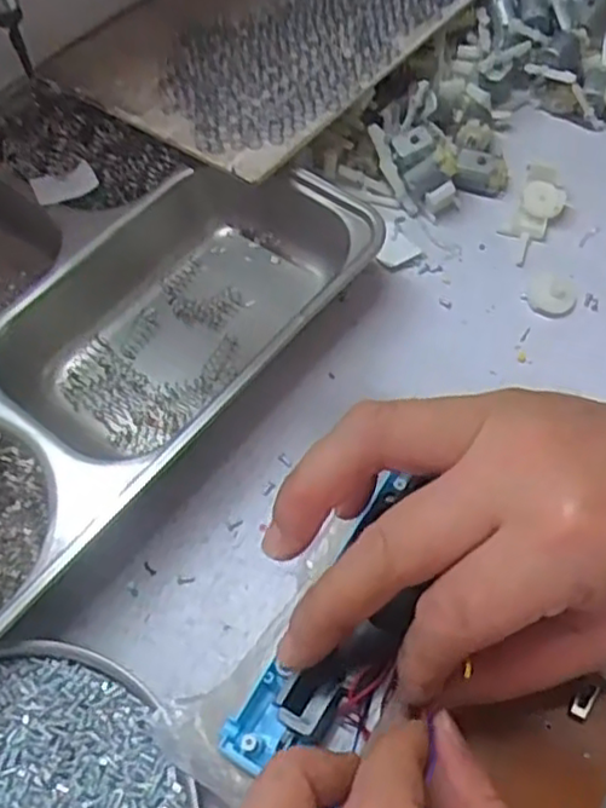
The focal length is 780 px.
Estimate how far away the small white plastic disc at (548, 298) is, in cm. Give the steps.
Edges: (525, 295), (577, 295)
Actual size ≈ 2.6 cm
Size in pixels = 577 - 525 = 52 px
Depth = focal length * actual size / size in pixels = 780 * 2.6 / 52 = 39.0 cm
